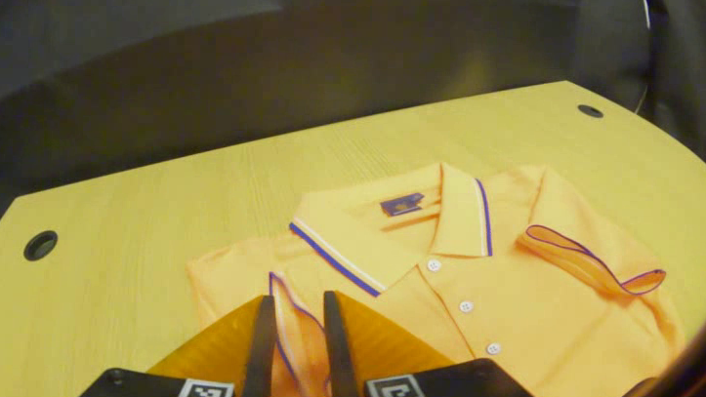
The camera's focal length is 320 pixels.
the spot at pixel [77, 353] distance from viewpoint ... 5.5 inches
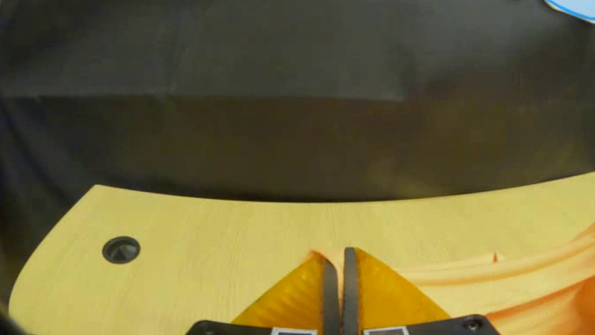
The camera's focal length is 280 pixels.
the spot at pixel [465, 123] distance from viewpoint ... 13.6 inches
